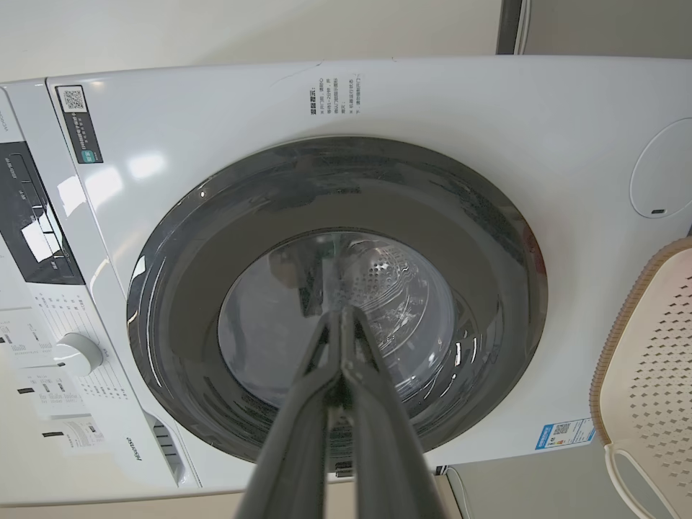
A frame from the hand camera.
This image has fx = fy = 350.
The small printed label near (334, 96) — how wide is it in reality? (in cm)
I'd put it at 3.2 centimeters.
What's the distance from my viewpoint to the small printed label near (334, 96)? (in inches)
About 12.3 inches from the camera.
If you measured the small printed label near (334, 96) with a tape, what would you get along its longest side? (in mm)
Probably 49 millimeters.
